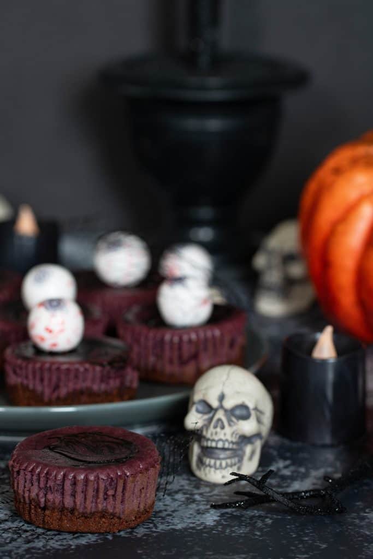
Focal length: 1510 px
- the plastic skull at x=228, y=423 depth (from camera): 25 inches.
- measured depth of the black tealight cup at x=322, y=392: 27 inches.
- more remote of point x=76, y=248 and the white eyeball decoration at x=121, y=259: Point x=76, y=248.
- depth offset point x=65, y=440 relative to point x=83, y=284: -7 inches.
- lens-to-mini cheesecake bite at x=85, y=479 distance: 23 inches.
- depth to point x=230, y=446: 25 inches.
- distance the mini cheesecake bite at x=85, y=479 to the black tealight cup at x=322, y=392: 5 inches.
